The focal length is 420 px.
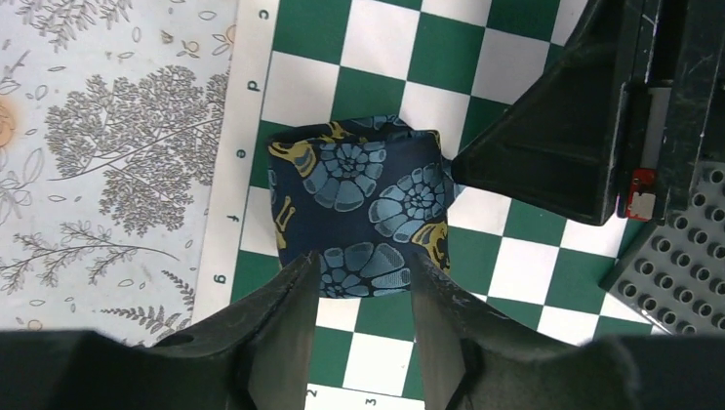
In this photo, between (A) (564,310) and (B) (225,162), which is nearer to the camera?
(B) (225,162)

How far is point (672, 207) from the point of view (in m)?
0.142

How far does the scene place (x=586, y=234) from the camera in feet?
0.814

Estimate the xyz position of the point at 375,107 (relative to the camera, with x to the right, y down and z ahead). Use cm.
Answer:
(0.7, -5.3, 23.2)

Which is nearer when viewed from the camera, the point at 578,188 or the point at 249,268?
the point at 578,188

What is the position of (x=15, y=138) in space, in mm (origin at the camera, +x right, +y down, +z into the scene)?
(-187, -36, 226)

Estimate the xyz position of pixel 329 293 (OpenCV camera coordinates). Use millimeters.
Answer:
(-15, 39, 185)

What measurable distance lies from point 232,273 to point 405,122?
13.0 centimetres

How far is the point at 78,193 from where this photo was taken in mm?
231

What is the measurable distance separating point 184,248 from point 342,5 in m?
0.160

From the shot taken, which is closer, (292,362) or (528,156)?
(292,362)

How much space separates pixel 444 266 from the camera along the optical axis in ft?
0.637

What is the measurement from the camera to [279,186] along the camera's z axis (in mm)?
184

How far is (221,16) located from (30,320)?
0.670 feet

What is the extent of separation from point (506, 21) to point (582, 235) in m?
0.131

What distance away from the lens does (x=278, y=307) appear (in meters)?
0.093

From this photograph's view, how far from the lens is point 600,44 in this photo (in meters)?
0.148

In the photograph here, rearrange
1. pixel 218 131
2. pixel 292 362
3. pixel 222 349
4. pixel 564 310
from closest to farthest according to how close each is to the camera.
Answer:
pixel 222 349, pixel 292 362, pixel 218 131, pixel 564 310

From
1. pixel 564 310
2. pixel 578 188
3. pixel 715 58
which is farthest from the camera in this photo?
pixel 564 310

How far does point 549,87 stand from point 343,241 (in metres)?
0.105

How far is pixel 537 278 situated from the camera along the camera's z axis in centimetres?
25.0

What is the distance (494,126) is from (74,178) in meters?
0.223

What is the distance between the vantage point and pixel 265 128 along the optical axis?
0.230 meters
